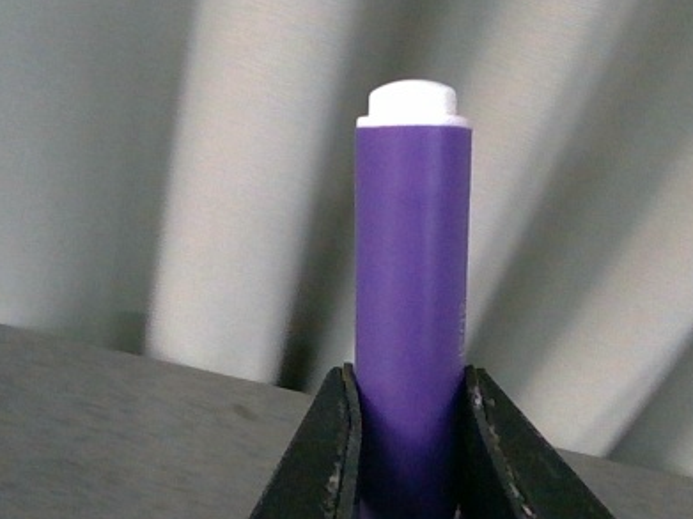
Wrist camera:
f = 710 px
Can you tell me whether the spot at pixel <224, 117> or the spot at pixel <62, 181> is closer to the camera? I'd say the spot at pixel <224, 117>.
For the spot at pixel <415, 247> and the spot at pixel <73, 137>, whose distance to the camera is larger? I think the spot at pixel <73, 137>.
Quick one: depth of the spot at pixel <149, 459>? Looks like 38.4 cm.
